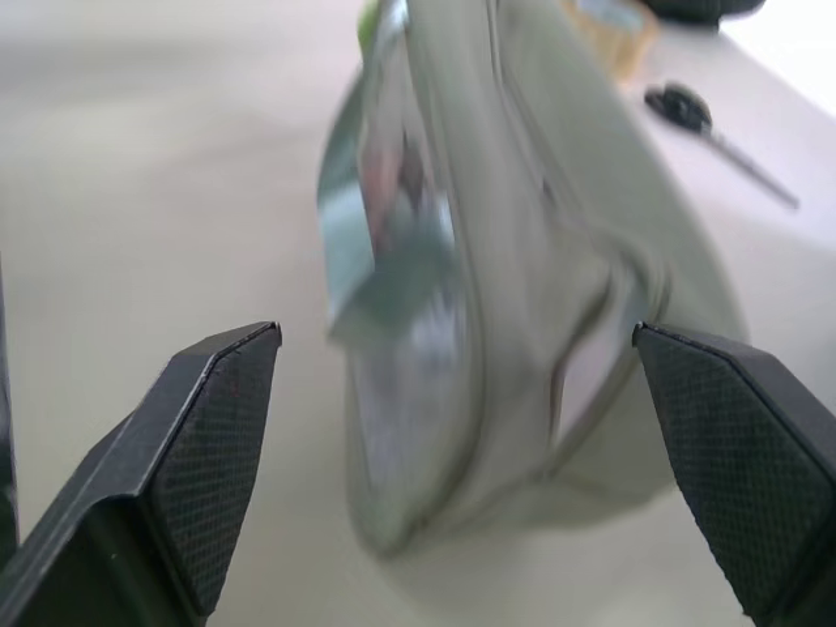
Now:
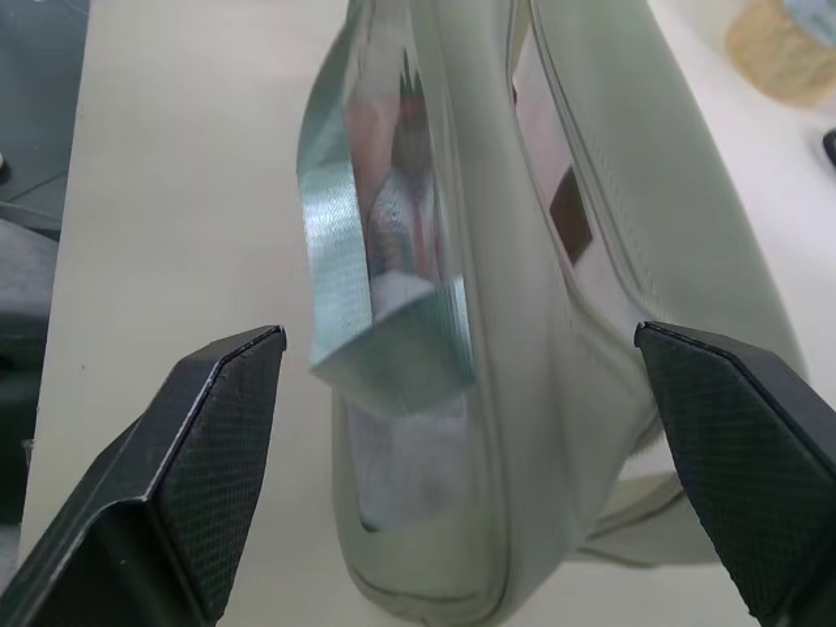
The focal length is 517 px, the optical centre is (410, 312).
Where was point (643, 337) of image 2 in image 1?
on the gripper
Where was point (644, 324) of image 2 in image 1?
on the gripper
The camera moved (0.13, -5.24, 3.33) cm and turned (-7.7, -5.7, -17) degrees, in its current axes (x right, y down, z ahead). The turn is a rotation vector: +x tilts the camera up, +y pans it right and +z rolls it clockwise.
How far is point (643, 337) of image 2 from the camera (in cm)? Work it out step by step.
Match in image 1: it moves with the camera, so can't triangulate
Estimated depth ≈ 9.7 cm
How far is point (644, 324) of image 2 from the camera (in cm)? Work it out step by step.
Match in image 1: it moves with the camera, so can't triangulate
Estimated depth ≈ 9.8 cm
